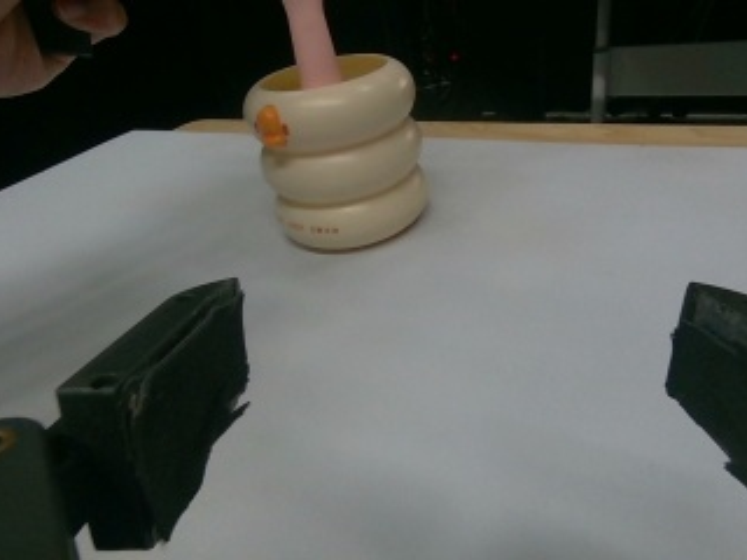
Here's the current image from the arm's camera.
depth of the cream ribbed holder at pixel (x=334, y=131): 11 inches
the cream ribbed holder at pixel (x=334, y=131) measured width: 4 inches
